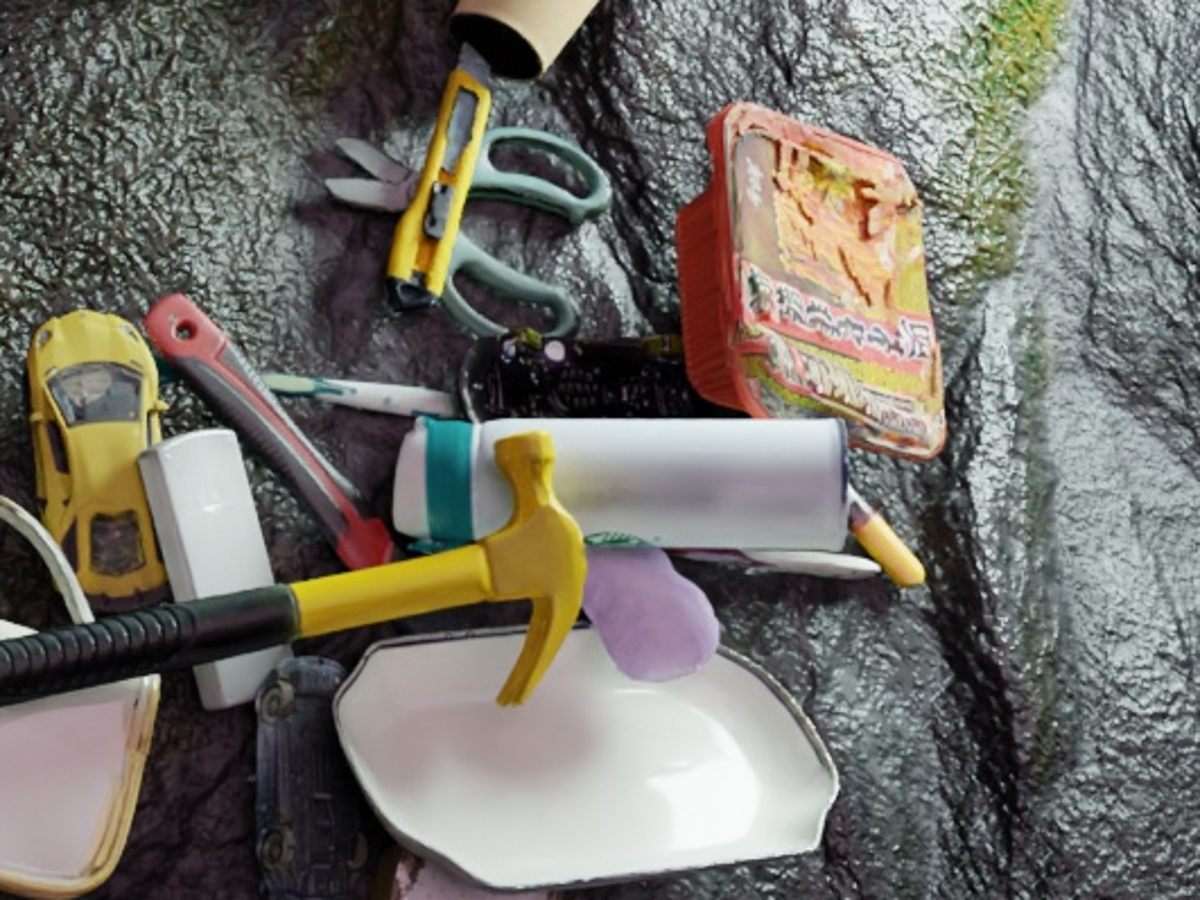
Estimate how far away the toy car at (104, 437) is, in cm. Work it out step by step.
Edge pixels: (89, 309), (111, 601)
True size across the line of sight ≈ 14.5 cm
Apparent size = √((111 − 89)² + (601 − 309)²) = 293 px
Focal length ≈ 2070 px
Depth = focal length × true size / apparent size = 2070 × 14.5 / 293 = 102.4 cm
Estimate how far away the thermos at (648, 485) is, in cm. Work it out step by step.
Edge pixels: (393, 485), (846, 485)
True size across the line of sight ≈ 22.9 cm
Apparent size = 846 − 393 = 453 px
Depth = focal length × true size / apparent size = 2070 × 22.9 / 453 = 104.6 cm
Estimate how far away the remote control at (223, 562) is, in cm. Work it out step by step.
Edge pixels: (184, 434), (251, 698)
True size across the line of sight ≈ 13.5 cm
Apparent size = √((251 − 184)² + (698 − 434)²) = 272 px
Depth = focal length × true size / apparent size = 2070 × 13.5 / 272 = 102.7 cm
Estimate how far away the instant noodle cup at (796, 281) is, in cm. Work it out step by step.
Edge pixels: (761, 105), (761, 418)
True size across the line of sight ≈ 17.1 cm
Apparent size = 418 − 105 = 313 px
Depth = focal length × true size / apparent size = 2070 × 17.1 / 313 = 113.1 cm
